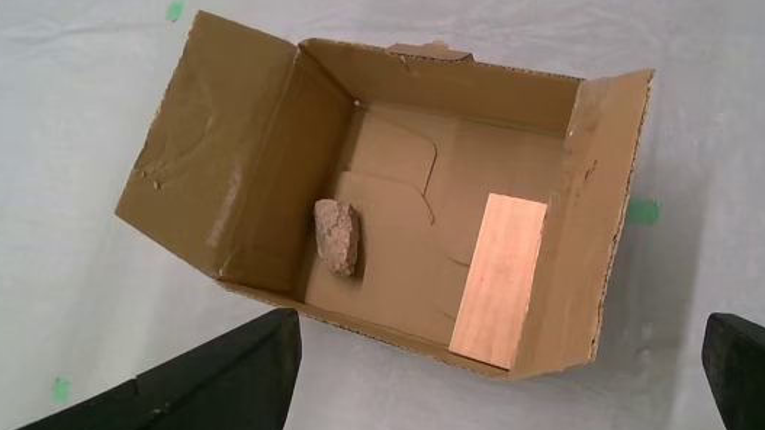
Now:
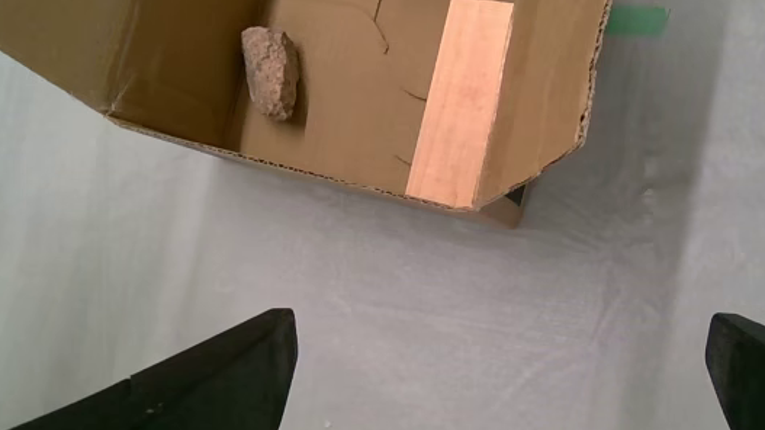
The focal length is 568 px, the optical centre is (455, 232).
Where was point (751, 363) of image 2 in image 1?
on the gripper
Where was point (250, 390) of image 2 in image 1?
on the gripper
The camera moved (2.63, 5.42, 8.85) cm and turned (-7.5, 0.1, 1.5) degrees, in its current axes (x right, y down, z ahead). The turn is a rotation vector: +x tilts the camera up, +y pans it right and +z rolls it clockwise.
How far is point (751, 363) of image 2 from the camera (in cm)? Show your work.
Same point in image 1: it moves with the camera, so can't triangulate
Depth by eye ≈ 9.3 cm
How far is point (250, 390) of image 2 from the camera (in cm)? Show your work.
Same point in image 1: it moves with the camera, so can't triangulate
Depth by eye ≈ 8.7 cm
